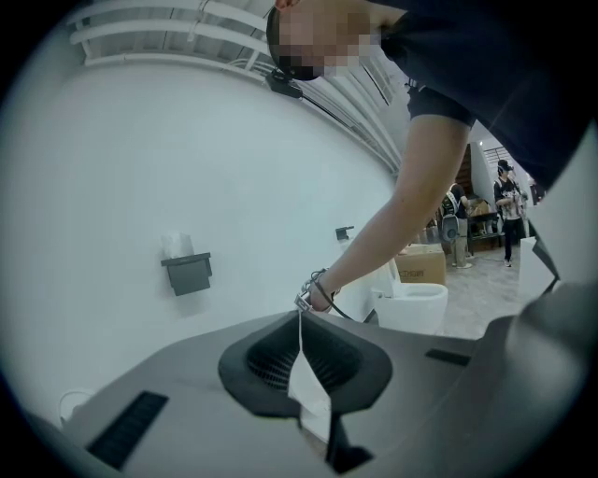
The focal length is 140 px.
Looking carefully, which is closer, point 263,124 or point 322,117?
point 263,124

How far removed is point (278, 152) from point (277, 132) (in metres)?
0.209

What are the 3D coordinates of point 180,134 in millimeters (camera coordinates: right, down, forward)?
(-600, -553, 513)

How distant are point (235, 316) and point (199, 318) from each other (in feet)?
0.563

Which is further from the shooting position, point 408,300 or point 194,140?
point 408,300

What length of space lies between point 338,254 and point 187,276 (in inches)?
42.05

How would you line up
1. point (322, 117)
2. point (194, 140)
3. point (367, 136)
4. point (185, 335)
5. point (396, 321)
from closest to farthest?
point (185, 335), point (194, 140), point (396, 321), point (322, 117), point (367, 136)

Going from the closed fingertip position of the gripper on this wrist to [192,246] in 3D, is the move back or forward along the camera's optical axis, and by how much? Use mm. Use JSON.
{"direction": "forward", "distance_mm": 433}

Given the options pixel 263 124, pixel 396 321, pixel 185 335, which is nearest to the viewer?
pixel 185 335

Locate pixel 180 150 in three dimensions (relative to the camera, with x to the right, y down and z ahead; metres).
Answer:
(-0.572, -0.448, 0.519)

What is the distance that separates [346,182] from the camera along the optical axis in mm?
1423

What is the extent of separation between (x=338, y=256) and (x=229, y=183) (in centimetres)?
97.8

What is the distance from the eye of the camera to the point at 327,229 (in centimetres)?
112.0

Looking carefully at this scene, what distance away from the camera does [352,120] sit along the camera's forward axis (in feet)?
5.197

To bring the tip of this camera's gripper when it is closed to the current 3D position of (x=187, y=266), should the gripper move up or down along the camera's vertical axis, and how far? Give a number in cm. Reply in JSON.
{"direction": "down", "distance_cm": 4.2}

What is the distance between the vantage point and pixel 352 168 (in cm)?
158.7

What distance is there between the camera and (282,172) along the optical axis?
35.47 inches

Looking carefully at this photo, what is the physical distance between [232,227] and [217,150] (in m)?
0.442

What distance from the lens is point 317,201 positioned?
1083 mm

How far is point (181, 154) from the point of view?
0.523m

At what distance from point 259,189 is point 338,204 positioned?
787 mm

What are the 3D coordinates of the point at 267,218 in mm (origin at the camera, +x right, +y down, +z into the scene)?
(-158, -122, 796)

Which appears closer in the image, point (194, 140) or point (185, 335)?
point (185, 335)

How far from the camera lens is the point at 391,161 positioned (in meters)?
2.742

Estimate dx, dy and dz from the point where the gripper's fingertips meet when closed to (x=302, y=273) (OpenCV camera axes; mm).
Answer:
(38, 163, 793)

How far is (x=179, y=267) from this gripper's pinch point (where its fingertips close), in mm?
513

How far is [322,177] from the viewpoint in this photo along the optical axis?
117.1 cm
